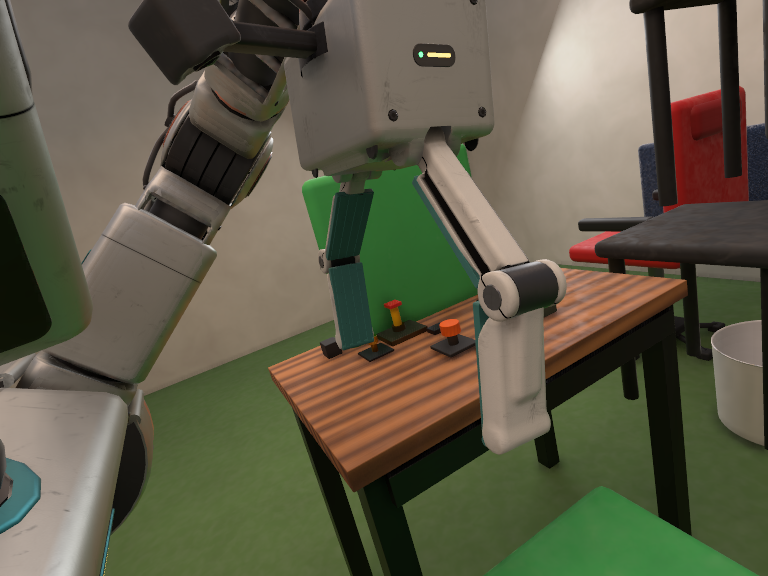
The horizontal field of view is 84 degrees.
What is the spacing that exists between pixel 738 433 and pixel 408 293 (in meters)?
1.325

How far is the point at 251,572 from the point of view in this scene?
1492mm

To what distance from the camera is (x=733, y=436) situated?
153.0 cm

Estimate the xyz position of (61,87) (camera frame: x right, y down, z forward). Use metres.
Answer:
(-2.204, -1.370, 2.923)

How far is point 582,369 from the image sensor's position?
87.3 centimetres

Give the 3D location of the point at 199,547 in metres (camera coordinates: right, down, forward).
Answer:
(-0.719, 1.012, 1.668)

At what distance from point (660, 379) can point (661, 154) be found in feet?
1.903

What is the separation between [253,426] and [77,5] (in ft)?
10.042

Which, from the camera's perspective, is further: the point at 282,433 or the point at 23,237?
the point at 282,433

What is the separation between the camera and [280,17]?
10.62 inches

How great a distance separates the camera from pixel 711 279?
2.814 m

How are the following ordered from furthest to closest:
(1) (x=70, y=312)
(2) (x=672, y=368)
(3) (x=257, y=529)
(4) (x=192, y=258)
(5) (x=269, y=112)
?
1. (3) (x=257, y=529)
2. (2) (x=672, y=368)
3. (4) (x=192, y=258)
4. (5) (x=269, y=112)
5. (1) (x=70, y=312)

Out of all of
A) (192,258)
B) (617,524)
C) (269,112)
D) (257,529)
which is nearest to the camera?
(269,112)

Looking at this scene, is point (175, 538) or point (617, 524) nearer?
point (617, 524)

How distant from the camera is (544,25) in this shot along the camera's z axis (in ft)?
10.705

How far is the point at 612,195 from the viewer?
324.9cm

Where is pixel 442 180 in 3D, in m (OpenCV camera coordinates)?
(0.022, -0.041, 0.164)

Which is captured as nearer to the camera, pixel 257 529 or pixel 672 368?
pixel 672 368

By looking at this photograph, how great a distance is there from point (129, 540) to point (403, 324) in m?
1.641

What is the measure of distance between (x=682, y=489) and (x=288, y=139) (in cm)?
348.5

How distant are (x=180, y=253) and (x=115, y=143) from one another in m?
3.338

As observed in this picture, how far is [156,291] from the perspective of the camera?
16.86 inches

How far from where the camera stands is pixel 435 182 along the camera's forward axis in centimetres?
16.7
